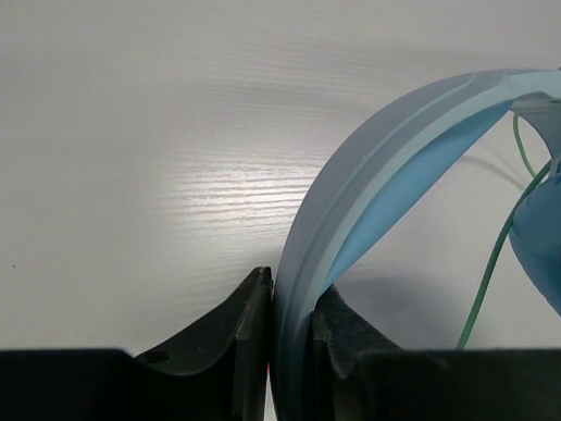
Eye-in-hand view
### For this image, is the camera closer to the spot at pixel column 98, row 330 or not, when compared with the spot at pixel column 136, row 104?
Yes.

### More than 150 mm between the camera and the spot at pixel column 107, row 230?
Yes.

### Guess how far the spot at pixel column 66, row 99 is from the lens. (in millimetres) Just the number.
252

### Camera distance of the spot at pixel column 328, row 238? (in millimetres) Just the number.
105

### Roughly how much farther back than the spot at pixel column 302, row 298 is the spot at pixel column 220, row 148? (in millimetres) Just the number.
164

